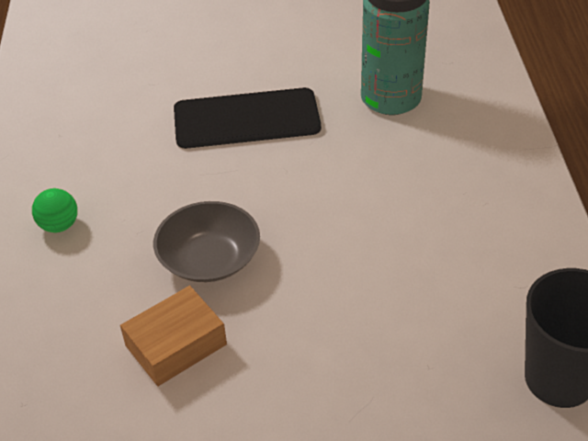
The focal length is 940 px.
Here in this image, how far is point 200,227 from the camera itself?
2.739 feet

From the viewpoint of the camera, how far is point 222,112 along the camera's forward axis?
94.6 cm

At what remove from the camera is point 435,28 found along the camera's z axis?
1051 mm

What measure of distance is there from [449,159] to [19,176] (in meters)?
0.413

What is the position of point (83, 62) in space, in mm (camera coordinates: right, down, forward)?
(-230, -173, 1026)

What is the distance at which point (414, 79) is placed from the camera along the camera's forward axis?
0.916 meters

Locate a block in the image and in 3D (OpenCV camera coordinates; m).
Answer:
(174, 335), at (-0.093, 0.089, 0.728)

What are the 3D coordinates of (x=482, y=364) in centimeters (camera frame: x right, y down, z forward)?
(14.9, 11.3, 73.4)

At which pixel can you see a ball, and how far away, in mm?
(54, 210), 820 mm

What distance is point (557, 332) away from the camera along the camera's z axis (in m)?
0.723

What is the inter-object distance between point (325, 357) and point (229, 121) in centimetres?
29.7

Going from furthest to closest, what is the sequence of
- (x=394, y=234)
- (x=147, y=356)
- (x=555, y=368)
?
(x=394, y=234)
(x=147, y=356)
(x=555, y=368)

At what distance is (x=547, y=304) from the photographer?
27.57 inches

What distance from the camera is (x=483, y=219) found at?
843 mm

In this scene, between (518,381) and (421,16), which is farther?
(421,16)

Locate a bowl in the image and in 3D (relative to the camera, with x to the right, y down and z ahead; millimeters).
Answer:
(207,241), at (-77, 18, 829)

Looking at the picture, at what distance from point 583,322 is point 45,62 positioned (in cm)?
63.6

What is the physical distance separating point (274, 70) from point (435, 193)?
0.246m

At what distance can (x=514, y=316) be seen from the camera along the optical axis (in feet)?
2.511

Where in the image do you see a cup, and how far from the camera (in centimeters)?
(576, 322), 71.3 centimeters
